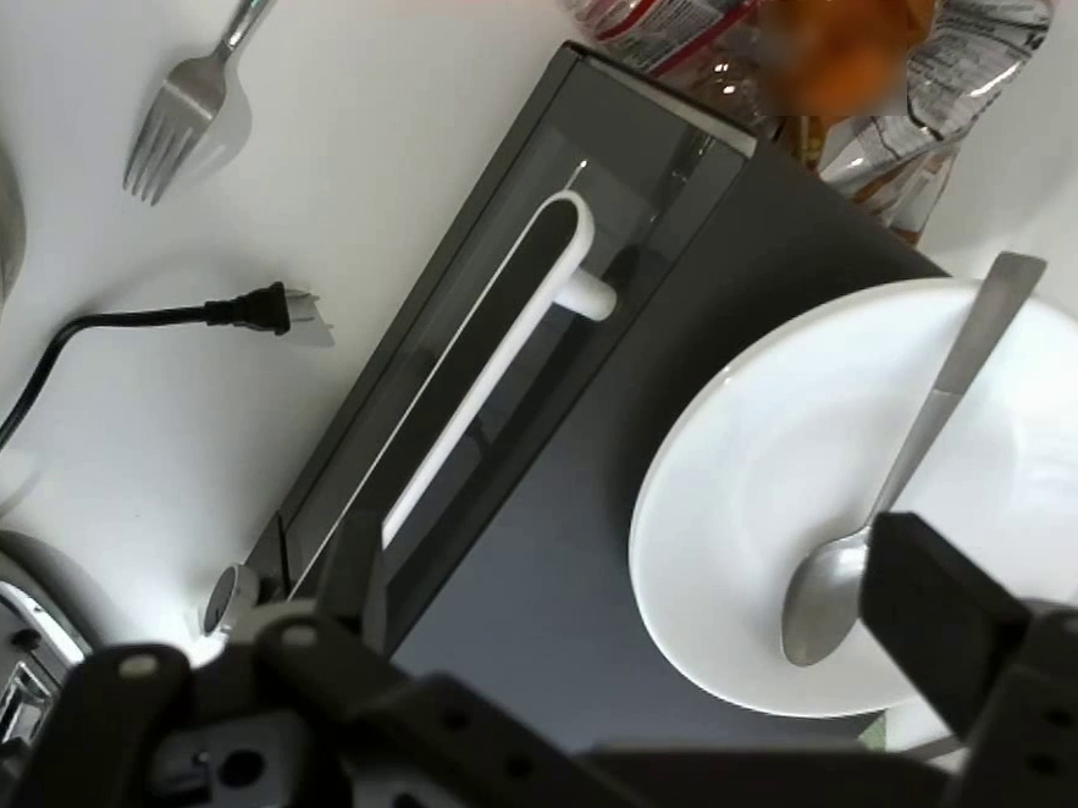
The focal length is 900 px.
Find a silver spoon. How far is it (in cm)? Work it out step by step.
Location: (911, 458)
Opposite edges: (790, 660), (1009, 253)
Apparent size = √((1009 − 790)² + (660 − 253)²) = 462 px
Real size ≈ 15.7 cm
Depth = focal length × real size ÷ apparent size = 900 × 15.7 ÷ 462 = 30.6 cm
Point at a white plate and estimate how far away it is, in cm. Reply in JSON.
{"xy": [755, 488], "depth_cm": 30.2}
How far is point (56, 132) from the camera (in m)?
0.432
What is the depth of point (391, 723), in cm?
9.1
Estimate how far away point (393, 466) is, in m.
0.307
